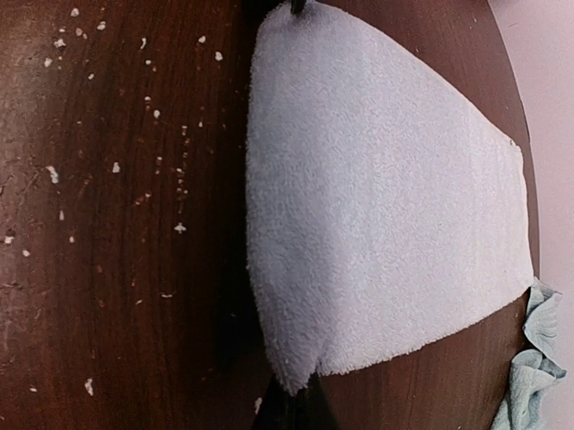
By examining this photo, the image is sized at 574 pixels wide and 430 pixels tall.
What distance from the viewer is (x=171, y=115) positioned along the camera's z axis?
0.097m

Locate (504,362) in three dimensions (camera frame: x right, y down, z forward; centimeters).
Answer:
(25.6, 18.0, 27.3)

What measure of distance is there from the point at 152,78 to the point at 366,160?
0.295 ft

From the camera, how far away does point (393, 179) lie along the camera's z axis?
133mm

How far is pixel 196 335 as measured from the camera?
0.095 metres

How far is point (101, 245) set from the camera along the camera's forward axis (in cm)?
8.1

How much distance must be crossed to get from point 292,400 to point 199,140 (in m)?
0.088

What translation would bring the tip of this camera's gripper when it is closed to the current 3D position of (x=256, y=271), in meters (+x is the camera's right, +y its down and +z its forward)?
(-0.013, -0.036, 0.003)

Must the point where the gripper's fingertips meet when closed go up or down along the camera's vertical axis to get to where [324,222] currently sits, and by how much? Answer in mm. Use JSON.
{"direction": "up", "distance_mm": 51}

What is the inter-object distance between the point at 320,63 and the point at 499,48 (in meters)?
0.488

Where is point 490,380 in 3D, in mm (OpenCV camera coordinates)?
(215, 181, 245)

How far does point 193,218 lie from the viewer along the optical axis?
99 mm

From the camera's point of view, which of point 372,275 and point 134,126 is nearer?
point 134,126

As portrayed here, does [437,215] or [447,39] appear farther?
[447,39]

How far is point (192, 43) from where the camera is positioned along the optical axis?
102mm

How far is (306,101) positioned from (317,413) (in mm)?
102

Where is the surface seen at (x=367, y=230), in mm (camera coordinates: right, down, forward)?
(30, 7, 118)

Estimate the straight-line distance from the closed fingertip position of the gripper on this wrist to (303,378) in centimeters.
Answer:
1.8

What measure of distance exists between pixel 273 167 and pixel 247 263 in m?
0.035

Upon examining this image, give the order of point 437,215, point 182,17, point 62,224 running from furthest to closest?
point 437,215 > point 182,17 > point 62,224

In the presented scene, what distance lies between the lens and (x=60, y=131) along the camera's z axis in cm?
7.5

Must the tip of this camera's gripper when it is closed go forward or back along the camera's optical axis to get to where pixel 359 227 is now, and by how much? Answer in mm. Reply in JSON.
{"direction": "forward", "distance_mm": 23}

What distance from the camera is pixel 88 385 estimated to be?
0.072 m

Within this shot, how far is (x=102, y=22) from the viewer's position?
8.2 centimetres

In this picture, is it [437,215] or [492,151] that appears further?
[492,151]

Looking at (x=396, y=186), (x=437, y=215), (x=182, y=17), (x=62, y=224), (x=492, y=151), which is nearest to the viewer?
(x=62, y=224)

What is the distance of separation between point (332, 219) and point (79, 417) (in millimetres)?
114
